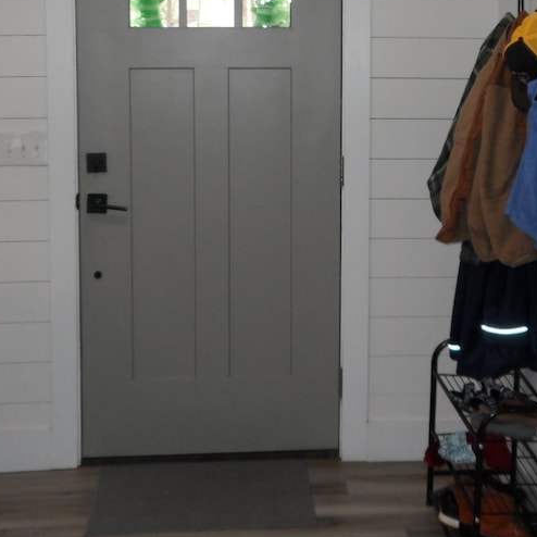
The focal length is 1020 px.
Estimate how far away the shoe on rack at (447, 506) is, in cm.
318.0
